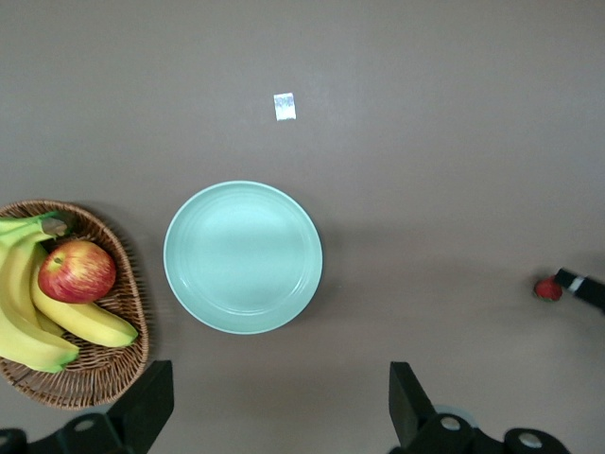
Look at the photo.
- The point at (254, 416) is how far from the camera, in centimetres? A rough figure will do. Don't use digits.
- fifty-three centimetres
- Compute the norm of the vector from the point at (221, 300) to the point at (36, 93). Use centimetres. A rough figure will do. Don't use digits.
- thirty-four centimetres
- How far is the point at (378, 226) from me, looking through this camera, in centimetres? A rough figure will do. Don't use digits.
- forty-eight centimetres
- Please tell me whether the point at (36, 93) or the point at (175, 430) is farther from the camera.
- the point at (175, 430)
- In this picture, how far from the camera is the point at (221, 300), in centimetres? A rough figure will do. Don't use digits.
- forty-nine centimetres
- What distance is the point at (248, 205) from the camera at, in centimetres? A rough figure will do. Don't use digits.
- forty-seven centimetres
